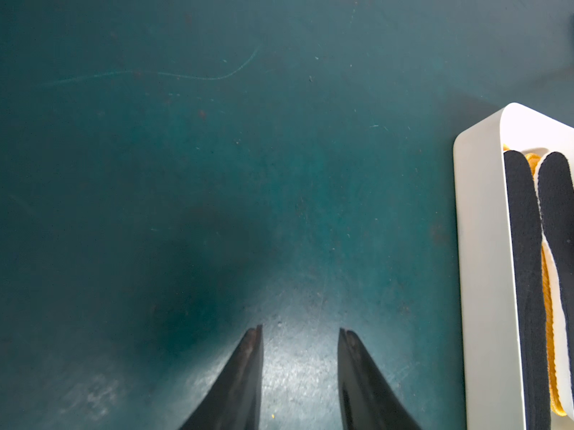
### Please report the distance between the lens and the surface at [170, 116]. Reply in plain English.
The z-distance from the camera to the surface at [170, 116] is 12.5 centimetres.

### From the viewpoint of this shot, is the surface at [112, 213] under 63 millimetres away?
No.

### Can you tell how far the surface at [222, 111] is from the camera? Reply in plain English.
The surface at [222, 111] sits 13.4 centimetres from the camera.

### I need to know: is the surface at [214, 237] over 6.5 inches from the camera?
No.

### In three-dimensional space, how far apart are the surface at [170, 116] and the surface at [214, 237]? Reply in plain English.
As the crow flies, the surface at [170, 116] to the surface at [214, 237] is 6.1 centimetres.

